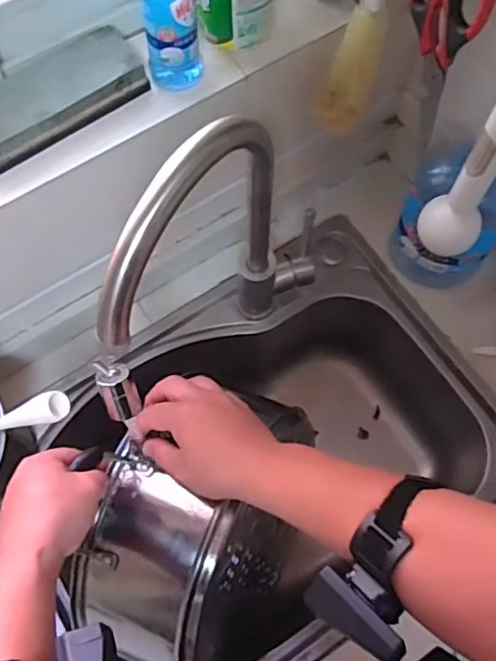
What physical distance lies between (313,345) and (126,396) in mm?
498

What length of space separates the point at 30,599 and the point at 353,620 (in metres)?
0.215

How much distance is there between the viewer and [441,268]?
0.743 metres

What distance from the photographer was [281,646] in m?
0.634

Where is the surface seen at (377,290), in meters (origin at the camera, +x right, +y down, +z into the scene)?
(0.173, -0.052, 0.798)

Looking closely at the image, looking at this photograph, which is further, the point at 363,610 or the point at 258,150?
the point at 258,150

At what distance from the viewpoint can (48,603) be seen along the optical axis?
401mm

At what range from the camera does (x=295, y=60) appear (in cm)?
66.5

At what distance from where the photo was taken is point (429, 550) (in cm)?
36.0

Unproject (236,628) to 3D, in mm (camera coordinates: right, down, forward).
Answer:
(-13, 327, 633)

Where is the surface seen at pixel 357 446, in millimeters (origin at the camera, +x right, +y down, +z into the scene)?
(168, 180, 908)

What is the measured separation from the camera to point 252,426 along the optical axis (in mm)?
487

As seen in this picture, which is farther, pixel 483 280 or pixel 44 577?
pixel 483 280

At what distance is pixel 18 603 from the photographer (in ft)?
1.259

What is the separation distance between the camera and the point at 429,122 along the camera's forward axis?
755mm

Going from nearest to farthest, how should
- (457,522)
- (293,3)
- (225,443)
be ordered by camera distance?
(457,522), (225,443), (293,3)

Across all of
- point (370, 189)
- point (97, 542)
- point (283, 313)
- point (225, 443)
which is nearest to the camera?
point (225, 443)

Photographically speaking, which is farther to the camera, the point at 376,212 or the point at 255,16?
the point at 376,212

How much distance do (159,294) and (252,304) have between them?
4.71 inches

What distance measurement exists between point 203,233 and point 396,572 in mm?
509

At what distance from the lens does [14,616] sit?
1.236 ft

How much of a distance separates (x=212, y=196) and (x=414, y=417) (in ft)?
1.408

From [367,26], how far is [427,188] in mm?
180
